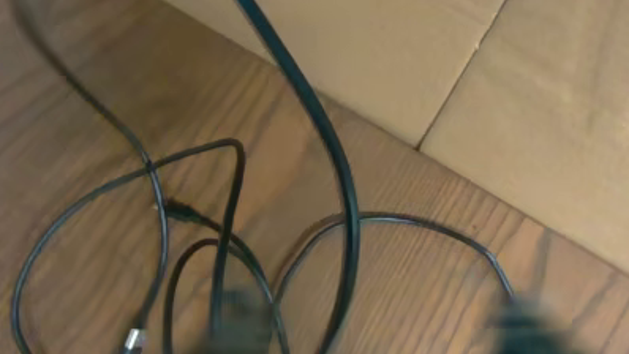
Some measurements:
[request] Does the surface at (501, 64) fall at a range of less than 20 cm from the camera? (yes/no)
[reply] no
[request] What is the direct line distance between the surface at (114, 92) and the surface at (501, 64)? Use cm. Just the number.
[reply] 29.7
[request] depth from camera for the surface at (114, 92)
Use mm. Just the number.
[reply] 419
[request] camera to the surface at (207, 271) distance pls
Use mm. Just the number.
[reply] 375
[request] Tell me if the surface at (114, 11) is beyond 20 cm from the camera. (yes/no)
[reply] yes
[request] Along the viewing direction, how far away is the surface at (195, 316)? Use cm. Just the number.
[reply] 36.4
